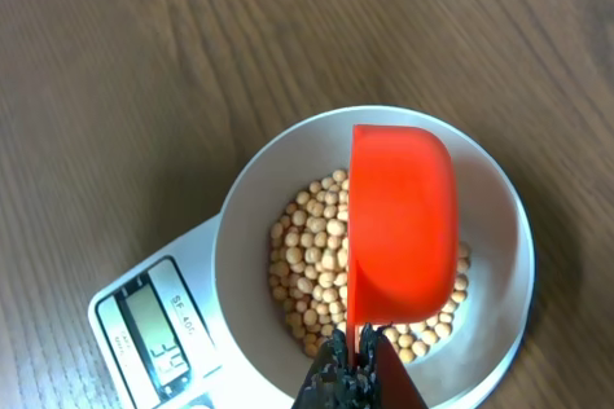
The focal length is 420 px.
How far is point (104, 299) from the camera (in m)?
0.232
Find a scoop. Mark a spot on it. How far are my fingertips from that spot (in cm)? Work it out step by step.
Where the fingertips would meet: pixel (342, 376), depth ≈ 9.5 cm
Scoop: pixel (403, 189), depth ≈ 9.7 cm
Forward = object depth - fingertip depth = 9.7 - 9.5 = 0.2 cm
Right of the fingertips ≈ 1.4 cm
Down from the fingertips ≈ -4.2 cm
Straight-line distance = √(forward² + right² + down²) = √(0.2² + 1.4² + (-4.2)²) = 4.4 cm
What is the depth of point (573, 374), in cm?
21.6
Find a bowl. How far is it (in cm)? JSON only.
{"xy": [457, 373], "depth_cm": 15.4}
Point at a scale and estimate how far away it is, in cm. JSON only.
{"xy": [156, 309], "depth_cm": 22.5}
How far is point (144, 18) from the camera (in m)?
0.296
